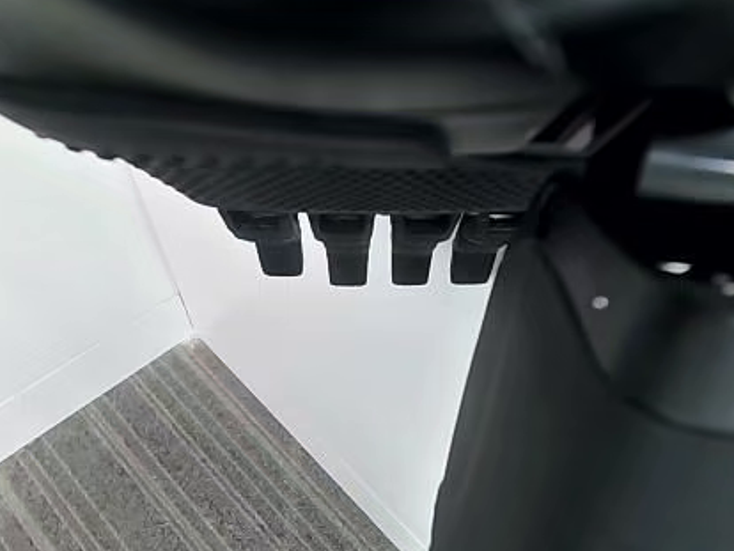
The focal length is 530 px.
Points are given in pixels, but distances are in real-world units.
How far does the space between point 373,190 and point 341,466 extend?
0.532 meters

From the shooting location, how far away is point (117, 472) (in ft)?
1.983

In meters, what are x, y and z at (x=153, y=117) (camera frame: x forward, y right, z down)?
(0.054, -0.021, -0.015)

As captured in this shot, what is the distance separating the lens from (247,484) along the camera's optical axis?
0.601 meters

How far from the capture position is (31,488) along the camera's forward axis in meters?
0.589

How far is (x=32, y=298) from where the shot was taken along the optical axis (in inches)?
20.38

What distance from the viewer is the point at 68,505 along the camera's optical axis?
57.9cm

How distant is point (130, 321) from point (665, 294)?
66.2 cm

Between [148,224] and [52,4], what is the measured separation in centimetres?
54.8

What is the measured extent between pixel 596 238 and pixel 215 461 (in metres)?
0.646

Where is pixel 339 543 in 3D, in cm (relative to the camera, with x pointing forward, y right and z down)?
(56.5, -3.1, 30.0)

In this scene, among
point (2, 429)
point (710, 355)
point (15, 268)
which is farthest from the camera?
point (2, 429)

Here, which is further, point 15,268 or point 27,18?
point 15,268

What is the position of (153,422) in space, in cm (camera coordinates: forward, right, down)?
(64.4, -26.4, 18.2)

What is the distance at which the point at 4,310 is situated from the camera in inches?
19.86

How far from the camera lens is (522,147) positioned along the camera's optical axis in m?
0.055

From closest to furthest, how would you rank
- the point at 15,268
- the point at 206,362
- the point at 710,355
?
the point at 710,355 → the point at 15,268 → the point at 206,362

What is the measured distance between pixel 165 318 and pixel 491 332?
664 mm

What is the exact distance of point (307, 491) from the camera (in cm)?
59.9

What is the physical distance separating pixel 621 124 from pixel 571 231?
0.042ft

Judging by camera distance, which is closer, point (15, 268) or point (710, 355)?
point (710, 355)

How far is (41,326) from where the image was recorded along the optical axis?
0.545 metres

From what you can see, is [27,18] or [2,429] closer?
[27,18]
